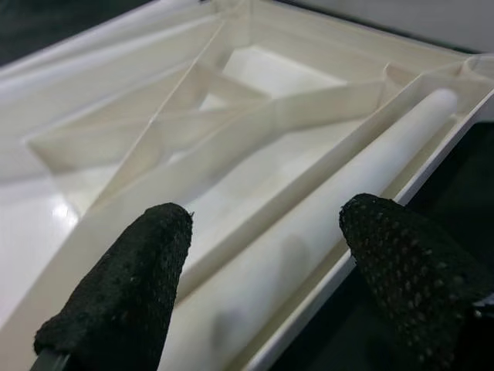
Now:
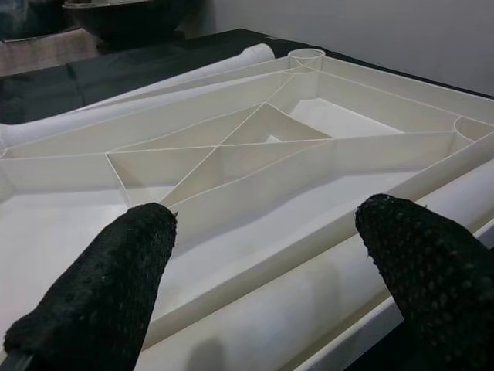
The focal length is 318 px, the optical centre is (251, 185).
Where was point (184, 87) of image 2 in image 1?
[101, 48]
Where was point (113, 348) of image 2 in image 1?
on the gripper
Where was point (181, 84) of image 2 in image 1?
[97, 44]
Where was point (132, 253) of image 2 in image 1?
on the gripper
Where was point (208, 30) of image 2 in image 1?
out of view
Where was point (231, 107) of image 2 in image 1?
[159, 66]
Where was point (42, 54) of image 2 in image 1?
out of view
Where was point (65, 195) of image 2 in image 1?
out of view
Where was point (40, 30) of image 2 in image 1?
out of view
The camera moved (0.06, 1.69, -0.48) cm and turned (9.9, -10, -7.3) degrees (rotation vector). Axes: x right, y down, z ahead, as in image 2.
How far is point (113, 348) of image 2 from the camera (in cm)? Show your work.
In image 1: it moves with the camera, so can't triangulate
Depth by eye ≈ 6.1 cm
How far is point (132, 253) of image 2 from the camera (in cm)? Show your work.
In image 1: it moves with the camera, so can't triangulate
Depth by eye ≈ 7.0 cm
